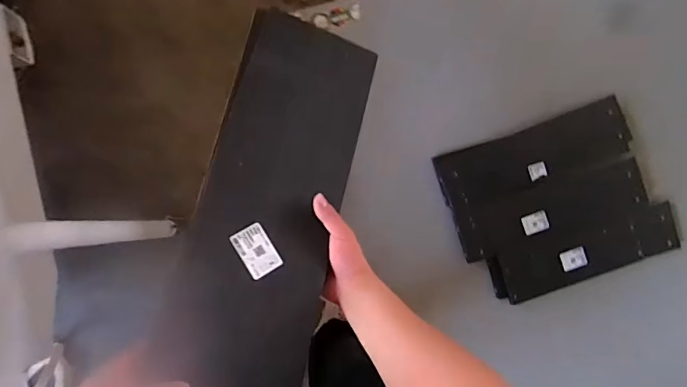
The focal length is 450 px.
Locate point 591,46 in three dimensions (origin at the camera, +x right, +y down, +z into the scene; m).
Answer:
(0.574, -0.341, 1.029)

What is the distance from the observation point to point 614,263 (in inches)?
41.88

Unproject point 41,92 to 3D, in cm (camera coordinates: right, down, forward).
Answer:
(-91.8, -30.6, 142.2)

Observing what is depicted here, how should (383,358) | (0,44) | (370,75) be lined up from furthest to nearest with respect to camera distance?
(0,44) > (370,75) > (383,358)

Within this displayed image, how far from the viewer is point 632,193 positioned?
1.093 meters

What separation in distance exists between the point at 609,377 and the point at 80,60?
1638mm

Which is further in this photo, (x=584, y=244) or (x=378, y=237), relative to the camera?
(x=378, y=237)

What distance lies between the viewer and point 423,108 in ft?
4.477

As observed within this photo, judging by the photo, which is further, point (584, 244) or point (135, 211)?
point (135, 211)

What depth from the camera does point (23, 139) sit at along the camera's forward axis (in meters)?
1.242

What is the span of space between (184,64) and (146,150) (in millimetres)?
302

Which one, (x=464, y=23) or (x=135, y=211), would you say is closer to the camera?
(x=464, y=23)

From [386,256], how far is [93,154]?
0.956 m

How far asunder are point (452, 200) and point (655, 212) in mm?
517

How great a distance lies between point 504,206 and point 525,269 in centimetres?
15.8

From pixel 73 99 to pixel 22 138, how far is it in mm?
235

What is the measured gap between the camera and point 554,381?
1009 mm

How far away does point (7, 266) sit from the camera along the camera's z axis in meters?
0.644

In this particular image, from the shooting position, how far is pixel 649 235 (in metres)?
1.089

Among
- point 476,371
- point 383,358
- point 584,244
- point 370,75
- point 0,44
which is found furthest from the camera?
point 0,44

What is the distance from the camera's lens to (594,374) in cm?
93.3

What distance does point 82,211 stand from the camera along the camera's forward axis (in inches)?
55.36

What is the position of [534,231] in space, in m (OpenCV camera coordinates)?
(0.458, 0.091, 1.063)
